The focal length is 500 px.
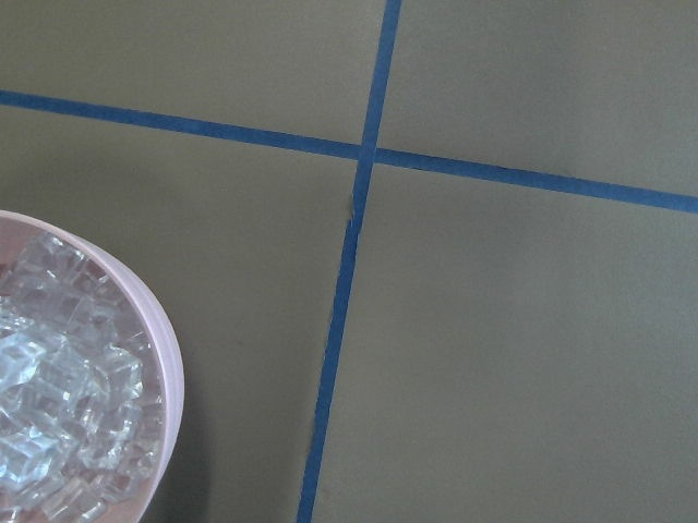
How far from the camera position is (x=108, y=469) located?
0.293 meters

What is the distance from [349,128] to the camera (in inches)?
13.23

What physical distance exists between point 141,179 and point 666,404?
1.241 ft

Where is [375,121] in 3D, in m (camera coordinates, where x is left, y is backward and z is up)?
(-0.017, -0.335, 0.092)

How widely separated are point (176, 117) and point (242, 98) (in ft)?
0.156

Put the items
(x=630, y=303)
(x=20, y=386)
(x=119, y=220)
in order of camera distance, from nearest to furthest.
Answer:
1. (x=20, y=386)
2. (x=630, y=303)
3. (x=119, y=220)

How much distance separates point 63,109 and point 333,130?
18.8 cm

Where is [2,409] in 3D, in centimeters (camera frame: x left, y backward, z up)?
(19.7, -28.4, -8.5)

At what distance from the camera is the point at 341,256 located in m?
0.337

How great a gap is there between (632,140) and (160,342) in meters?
0.309

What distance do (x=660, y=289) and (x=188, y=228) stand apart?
0.313 meters

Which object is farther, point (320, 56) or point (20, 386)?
point (320, 56)

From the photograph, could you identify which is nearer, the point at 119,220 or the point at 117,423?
the point at 117,423

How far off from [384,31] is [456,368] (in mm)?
229

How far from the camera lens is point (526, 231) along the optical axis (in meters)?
0.329

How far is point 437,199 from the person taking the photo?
333 mm

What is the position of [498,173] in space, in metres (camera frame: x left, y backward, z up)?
(-0.097, -0.330, 0.056)

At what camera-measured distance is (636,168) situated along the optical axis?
32.5 cm

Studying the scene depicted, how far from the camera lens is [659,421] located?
12.77 inches

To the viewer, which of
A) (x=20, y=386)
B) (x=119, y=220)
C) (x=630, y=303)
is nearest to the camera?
(x=20, y=386)

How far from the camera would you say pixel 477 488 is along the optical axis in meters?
0.332

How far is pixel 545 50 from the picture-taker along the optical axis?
1.076ft

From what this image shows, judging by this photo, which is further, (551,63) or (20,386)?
(551,63)
